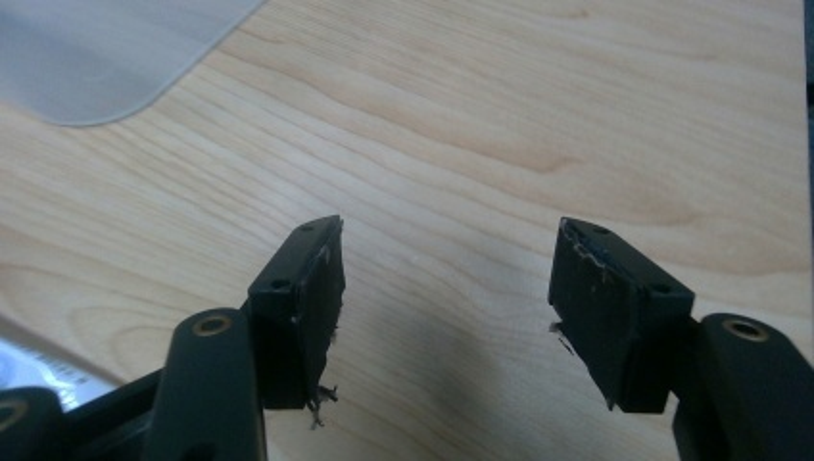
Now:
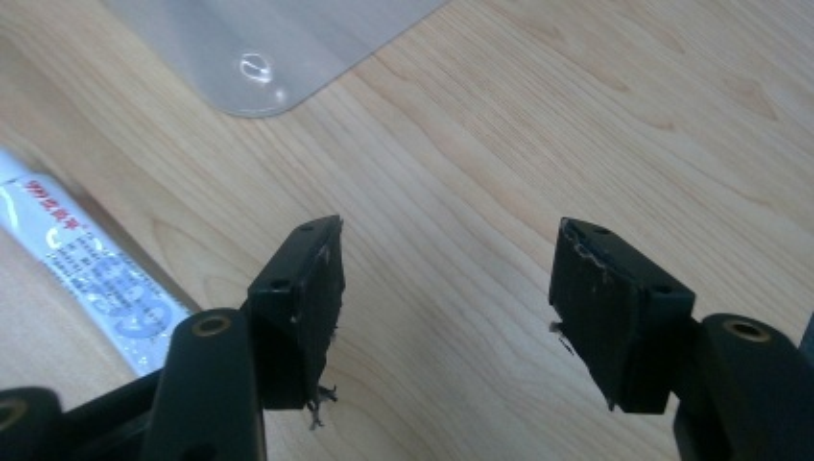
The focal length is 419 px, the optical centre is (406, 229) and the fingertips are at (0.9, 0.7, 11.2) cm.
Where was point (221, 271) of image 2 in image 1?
[94, 300]
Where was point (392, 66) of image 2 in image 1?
[261, 34]
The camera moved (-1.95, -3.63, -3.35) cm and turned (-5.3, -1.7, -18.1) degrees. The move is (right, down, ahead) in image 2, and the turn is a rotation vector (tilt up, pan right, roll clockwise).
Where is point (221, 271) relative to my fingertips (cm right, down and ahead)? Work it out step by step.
Same point in image 1: (94, 300)
Lens distortion: small
Corrected for the turn = (94, 300) rotated by (5.3, 1.7, 18.1) degrees = (112, 164)
Disparity in x = 112 - 221 = -109 px
Pixels from centre = 112 - 406 = -294 px
Depth = (focal length · move right - pixels from centre · move ahead) / disparity = (419 · (-1.95) - (-294) · (-3.35)) / (-109) = (-817.05 - 984.9) / (-109) = -1801.95 / (-109) = 16.5 cm
Right of the camera = (x - centre x) · depth / focal length = (221 - 406) · 16.5 / 419 = -7.3 cm
Down from the camera = (y - centre y) · depth / focal length = (271 - 229) · 16.5 / 419 = 1.7 cm
From the fingertips = (right, down, depth) - fingertips = (-7.3, 1.7, 16.5) - (0.9, 0.7, 11.2) = (-8.2, 1.0, 5.3) cm
Would the fingertips close on that exact spot? no
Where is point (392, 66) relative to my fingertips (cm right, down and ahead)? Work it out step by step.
Same point in image 1: (261, 34)
Lens distortion: small
Corrected for the turn = (261, 34) rotated by (5.3, 1.7, 18.1) degrees = (344, -49)
Disparity in y = -49 - 66 = -115 px
Pixels from centre = -49 - 229 = -278 px
Depth = (focal length · move down - pixels from centre · move ahead) / disparity = (419 · (-3.63) - (-278) · (-3.35)) / (-115) = (-1520.97 - 931.3) / (-115) = -2452.27 / (-115) = 21.3 cm
Right of the camera = (x - centre x) · depth / focal length = (392 - 406) · 21.3 / 419 = -0.7 cm
Down from the camera = (y - centre y) · depth / focal length = (66 - 229) · 21.3 / 419 = -8.3 cm
From the fingertips = (right, down, depth) - fingertips = (-0.7, -8.3, 21.3) - (0.9, 0.7, 11.2) = (-1.6, -9.0, 10.1) cm
Would the fingertips close on that exact spot? no
